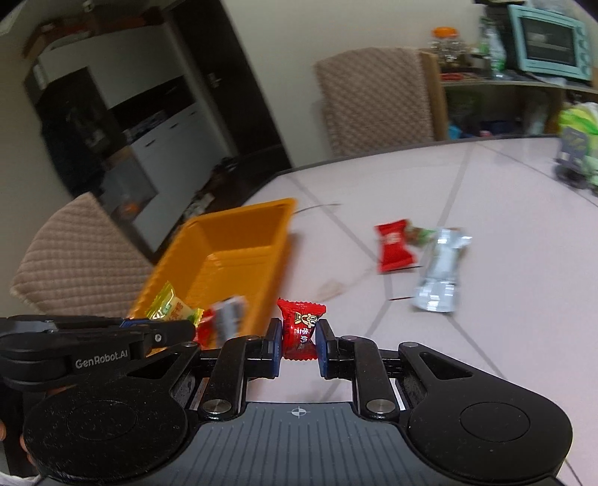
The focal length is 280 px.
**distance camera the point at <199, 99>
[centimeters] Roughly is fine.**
I'd estimate 264 cm.

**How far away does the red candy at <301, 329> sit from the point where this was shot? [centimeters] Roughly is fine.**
About 14 cm from the camera.

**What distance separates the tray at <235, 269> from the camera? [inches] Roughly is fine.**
I'd say 17 in.

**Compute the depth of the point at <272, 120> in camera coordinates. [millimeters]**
Around 2770 mm.

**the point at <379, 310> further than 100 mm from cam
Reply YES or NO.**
YES

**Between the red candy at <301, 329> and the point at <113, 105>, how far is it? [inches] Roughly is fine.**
About 96 in apart.

